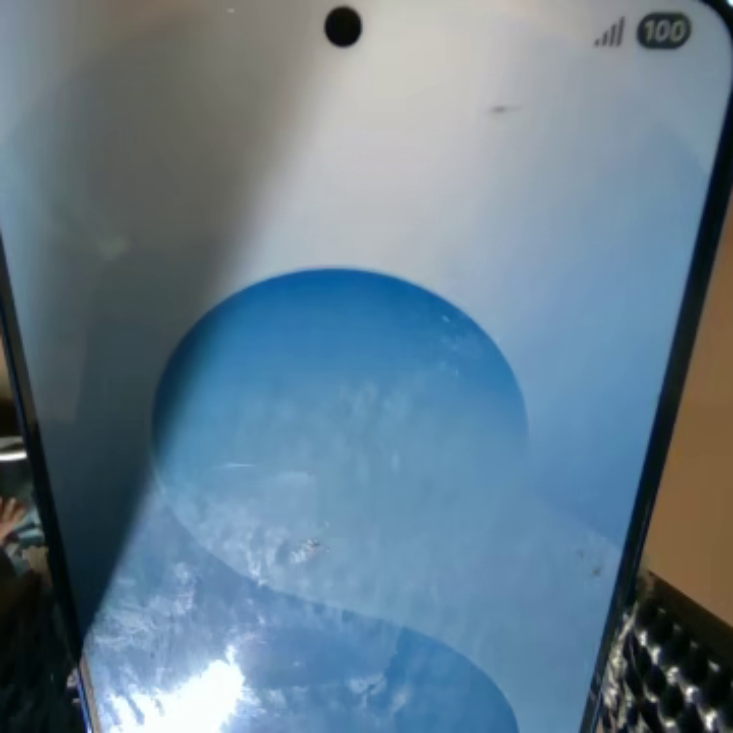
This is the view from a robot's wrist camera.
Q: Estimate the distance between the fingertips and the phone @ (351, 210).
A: 5.8 centimetres
